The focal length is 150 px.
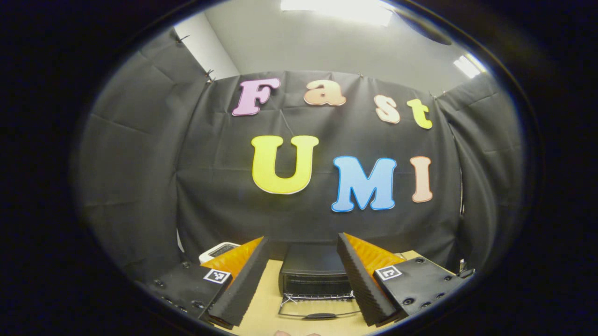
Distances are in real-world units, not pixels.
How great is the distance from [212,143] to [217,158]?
0.395ft

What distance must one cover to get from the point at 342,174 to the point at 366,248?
63.5 centimetres

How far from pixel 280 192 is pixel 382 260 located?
638 mm

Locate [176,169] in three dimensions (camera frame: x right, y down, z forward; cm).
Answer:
(-78.7, -1.4, 71.9)

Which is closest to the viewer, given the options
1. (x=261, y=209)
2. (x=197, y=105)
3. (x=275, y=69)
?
(x=261, y=209)

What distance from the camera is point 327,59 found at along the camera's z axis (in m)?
1.683

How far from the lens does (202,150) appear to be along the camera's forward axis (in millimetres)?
759

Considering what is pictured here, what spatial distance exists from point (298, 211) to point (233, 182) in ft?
1.223

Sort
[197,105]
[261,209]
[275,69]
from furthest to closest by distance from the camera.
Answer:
[275,69] > [197,105] > [261,209]

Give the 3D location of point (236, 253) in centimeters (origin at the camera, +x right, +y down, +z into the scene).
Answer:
(-5.4, 8.0, 10.1)

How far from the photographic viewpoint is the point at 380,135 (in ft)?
2.474

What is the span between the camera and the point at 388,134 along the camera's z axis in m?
0.752

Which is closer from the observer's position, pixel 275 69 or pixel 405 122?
pixel 405 122

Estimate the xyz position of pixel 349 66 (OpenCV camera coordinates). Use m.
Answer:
(0.792, -1.887, 1.715)

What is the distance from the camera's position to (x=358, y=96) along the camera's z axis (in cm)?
79.7

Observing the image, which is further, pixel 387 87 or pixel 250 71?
pixel 250 71

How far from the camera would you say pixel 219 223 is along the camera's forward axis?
0.709m

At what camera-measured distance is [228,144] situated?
0.777 m

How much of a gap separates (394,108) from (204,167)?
4.202 feet

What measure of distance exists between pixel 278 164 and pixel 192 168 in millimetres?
541

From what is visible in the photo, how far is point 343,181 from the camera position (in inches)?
27.89

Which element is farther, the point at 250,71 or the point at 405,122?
the point at 250,71

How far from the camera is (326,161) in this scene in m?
0.735
